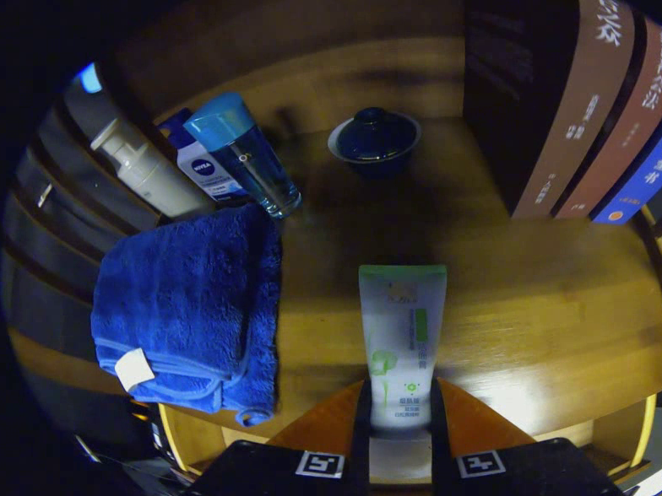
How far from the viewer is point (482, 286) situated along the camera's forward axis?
16.6cm

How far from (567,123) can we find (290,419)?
0.275 m

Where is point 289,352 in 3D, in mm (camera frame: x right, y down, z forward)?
(-35, 87, 193)

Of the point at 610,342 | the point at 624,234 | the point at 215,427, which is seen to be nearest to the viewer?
the point at 610,342

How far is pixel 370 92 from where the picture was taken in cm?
24.5

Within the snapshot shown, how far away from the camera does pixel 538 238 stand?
0.543 feet

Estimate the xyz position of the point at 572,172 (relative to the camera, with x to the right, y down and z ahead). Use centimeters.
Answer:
(13.9, -5.9, 11.4)

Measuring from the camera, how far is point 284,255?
234mm

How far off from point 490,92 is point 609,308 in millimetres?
209

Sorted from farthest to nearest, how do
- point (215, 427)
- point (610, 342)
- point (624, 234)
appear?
point (215, 427) > point (624, 234) > point (610, 342)

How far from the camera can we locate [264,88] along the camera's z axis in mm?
246

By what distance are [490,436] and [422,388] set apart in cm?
5.4

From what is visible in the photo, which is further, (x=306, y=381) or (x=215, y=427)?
(x=215, y=427)

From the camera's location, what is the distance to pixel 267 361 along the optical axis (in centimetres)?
17.8

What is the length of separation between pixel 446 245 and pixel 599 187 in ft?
0.416

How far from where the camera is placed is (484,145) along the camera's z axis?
20.3 centimetres

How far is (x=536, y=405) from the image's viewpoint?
4.46 inches

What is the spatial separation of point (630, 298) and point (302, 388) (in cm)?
26.7

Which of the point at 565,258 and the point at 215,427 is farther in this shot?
the point at 215,427

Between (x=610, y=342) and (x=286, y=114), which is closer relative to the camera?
(x=610, y=342)

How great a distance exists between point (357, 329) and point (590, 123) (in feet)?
0.676

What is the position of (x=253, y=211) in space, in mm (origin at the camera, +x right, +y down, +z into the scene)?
(-62, -33, 211)

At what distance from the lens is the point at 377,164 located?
20.3cm
